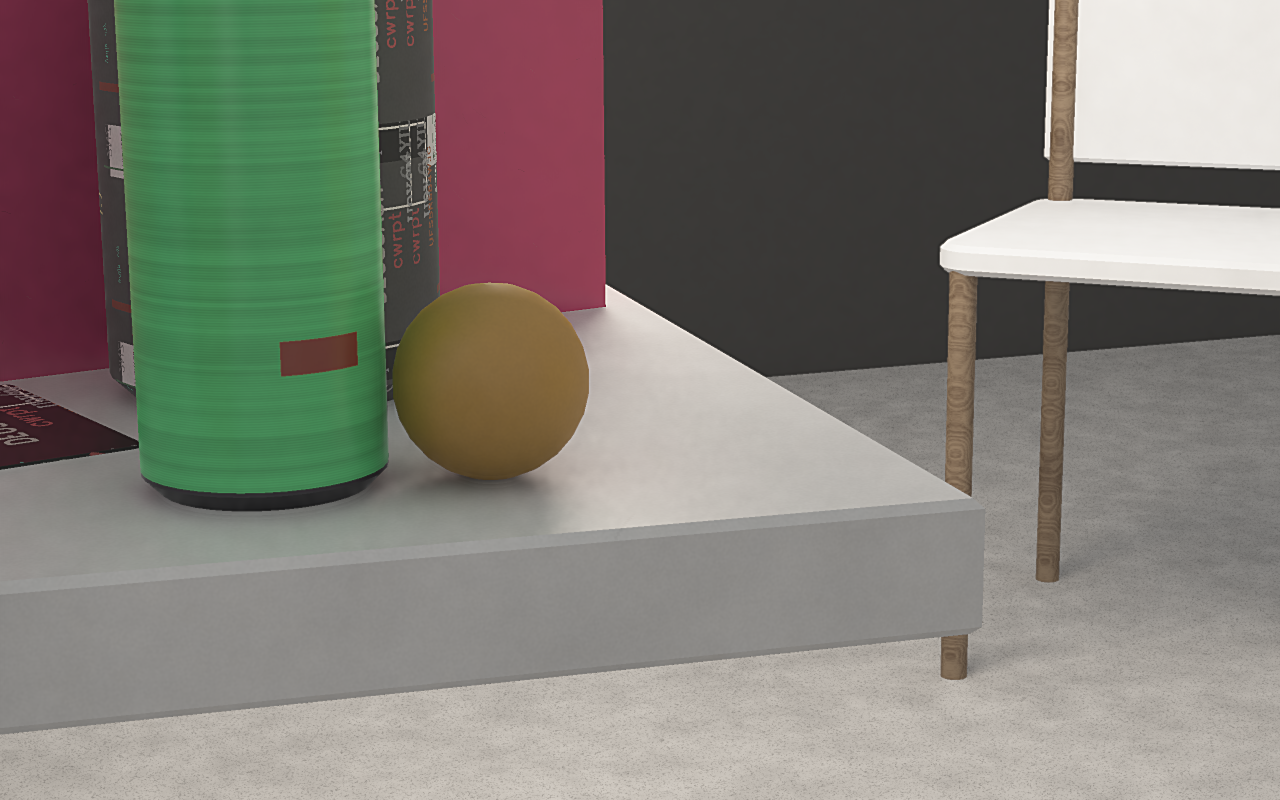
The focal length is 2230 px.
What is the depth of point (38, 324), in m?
0.596
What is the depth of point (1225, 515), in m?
2.967
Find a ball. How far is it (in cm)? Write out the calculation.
Position in the image: (490, 381)
Edge pixels: (490, 283), (490, 479)
Apparent span = 479 - 283 = 196 px
Actual span: about 4.2 cm
Depth = focal length * actual span / apparent span = 2230 * 4.2 / 196 = 47.8 cm
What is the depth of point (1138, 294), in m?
4.089
